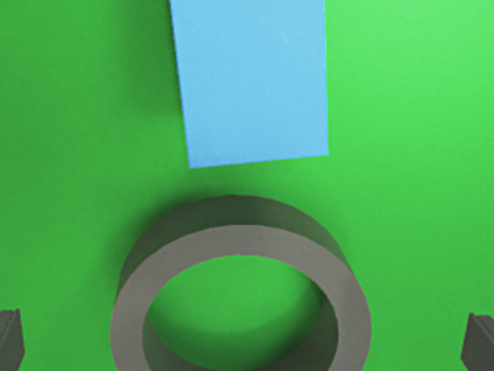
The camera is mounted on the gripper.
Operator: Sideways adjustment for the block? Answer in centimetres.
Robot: 0.4 centimetres to the right
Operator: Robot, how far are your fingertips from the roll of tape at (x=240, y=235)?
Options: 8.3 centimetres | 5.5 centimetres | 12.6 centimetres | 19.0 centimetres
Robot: 8.3 centimetres
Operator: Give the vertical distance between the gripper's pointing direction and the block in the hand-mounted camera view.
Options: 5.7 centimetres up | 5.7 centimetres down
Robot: 5.7 centimetres up
